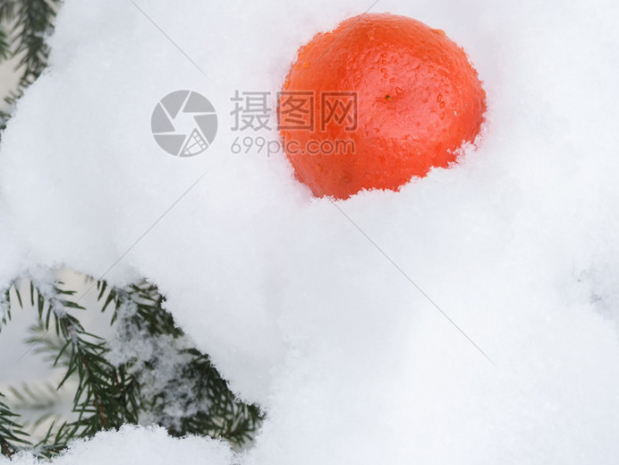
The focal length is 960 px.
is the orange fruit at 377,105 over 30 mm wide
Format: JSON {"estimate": true}
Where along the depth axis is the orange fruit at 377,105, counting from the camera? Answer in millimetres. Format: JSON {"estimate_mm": 286}
